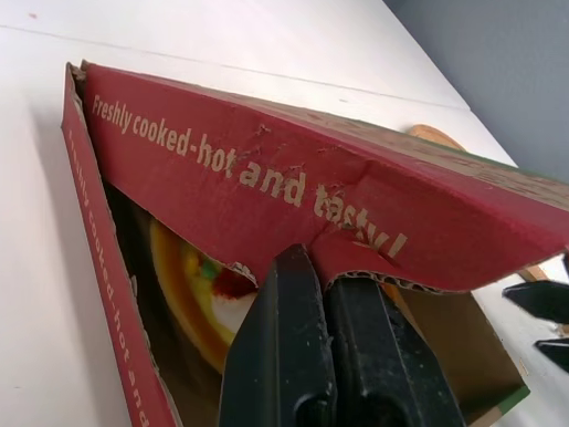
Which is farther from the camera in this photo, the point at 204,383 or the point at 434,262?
the point at 204,383

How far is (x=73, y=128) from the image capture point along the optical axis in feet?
0.662

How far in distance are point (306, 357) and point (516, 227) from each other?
37 millimetres

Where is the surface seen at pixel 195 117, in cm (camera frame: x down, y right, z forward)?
(-2.9, -2.7, 13.4)

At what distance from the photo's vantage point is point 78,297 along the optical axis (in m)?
0.186

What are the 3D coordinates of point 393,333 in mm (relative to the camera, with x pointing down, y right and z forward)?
(18, 17, 66)

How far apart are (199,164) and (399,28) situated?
808mm

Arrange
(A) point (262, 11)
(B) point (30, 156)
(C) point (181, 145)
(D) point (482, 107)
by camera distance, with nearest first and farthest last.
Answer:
(C) point (181, 145), (B) point (30, 156), (A) point (262, 11), (D) point (482, 107)

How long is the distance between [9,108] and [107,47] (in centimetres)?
10.0

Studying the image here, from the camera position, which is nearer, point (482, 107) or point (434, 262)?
point (434, 262)

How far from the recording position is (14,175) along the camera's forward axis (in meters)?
0.203

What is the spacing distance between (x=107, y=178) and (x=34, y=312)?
6.2cm

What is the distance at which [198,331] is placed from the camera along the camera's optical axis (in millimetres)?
193

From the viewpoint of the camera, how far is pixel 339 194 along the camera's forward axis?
0.312ft

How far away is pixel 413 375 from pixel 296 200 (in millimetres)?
53

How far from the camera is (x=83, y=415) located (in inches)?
6.32

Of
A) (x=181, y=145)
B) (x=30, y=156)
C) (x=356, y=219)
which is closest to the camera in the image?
(x=356, y=219)

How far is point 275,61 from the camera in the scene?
44.0cm

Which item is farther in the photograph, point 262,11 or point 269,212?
point 262,11

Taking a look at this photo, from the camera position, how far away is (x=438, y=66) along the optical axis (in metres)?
0.853

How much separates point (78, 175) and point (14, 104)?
6.7 cm

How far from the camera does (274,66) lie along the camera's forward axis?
430mm

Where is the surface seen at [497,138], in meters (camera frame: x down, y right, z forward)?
(-0.130, 0.372, 0.768)
